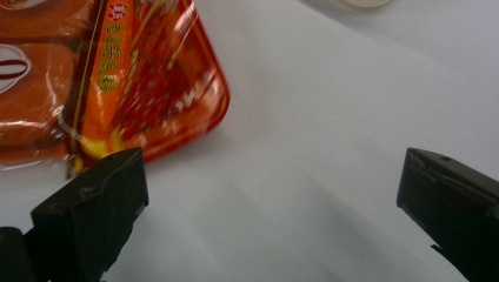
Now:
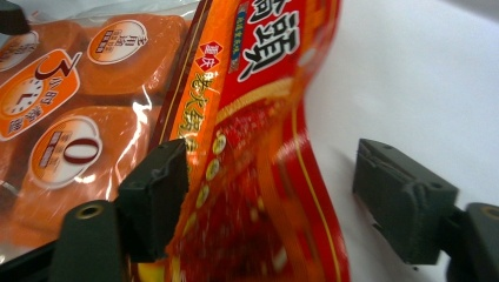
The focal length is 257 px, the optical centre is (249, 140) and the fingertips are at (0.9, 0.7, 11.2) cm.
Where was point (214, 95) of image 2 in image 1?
[126, 37]
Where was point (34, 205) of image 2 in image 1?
out of view
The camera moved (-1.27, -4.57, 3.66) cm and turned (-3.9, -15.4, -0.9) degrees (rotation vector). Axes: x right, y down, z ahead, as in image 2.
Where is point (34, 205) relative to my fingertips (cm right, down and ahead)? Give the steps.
Same point in image 1: out of view, so can't triangulate
Estimated depth ≈ 11.2 cm
Right of the camera = (x − centre x) × depth ÷ focal length = (34 − 249) × 11.2 ÷ 257 = -9.4 cm
Down from the camera = (y − centre y) × depth ÷ focal length = (205 − 140) × 11.2 ÷ 257 = 2.8 cm
Offset = (right, down, depth) − fingertips = (-9.4, 2.8, 11.2) − (0.9, 0.7, 11.2) = (-10.3, 2.1, 0.0) cm
Between the fingers? no
